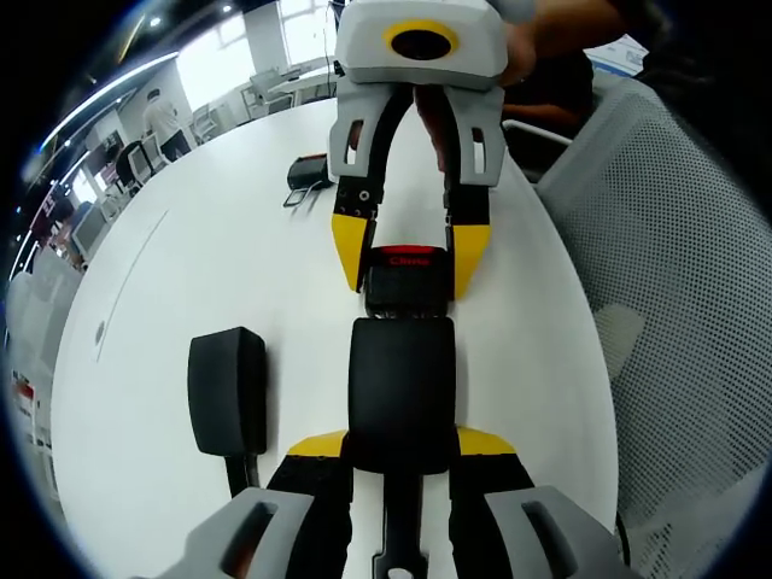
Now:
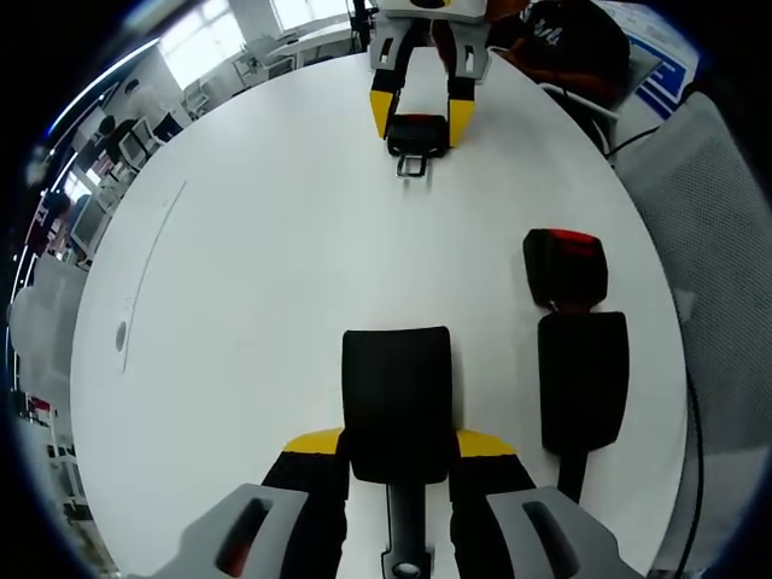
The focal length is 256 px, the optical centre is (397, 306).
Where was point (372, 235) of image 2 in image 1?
[266, 260]
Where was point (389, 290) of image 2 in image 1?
[264, 302]
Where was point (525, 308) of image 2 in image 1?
hidden
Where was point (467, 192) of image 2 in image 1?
hidden
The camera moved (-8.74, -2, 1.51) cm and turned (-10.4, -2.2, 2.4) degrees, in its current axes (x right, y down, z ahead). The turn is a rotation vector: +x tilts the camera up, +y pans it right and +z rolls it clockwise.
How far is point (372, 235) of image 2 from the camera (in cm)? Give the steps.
Match in image 1: (266, 260)
Lens distortion: too large to triangulate
Depth ≈ 17.3 cm
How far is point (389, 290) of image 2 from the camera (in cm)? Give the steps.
Match in image 1: (264, 302)
Lens distortion: too large to triangulate
Depth ≈ 15.8 cm
